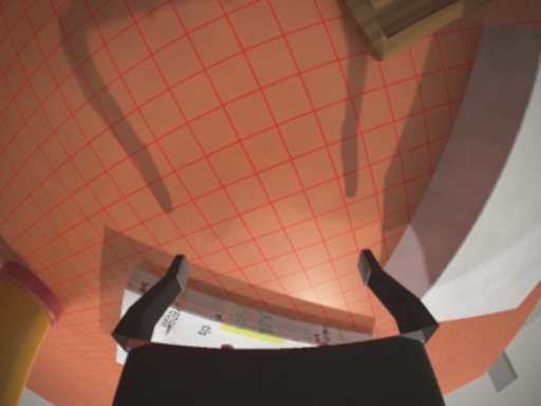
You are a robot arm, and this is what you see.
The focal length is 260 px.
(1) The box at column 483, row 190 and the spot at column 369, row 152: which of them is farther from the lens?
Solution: The spot at column 369, row 152
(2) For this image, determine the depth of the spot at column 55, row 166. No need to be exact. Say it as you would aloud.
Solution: One hundred twenty-six millimetres
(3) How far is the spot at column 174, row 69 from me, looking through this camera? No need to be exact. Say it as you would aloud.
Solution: One hundred six millimetres
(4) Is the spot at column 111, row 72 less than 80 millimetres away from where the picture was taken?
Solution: No
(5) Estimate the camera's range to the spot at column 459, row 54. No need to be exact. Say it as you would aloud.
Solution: One hundred one millimetres
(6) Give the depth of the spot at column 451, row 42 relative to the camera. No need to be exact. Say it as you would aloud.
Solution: Ninety-eight millimetres
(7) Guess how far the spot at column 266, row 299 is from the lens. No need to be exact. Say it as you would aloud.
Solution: One hundred ninety millimetres
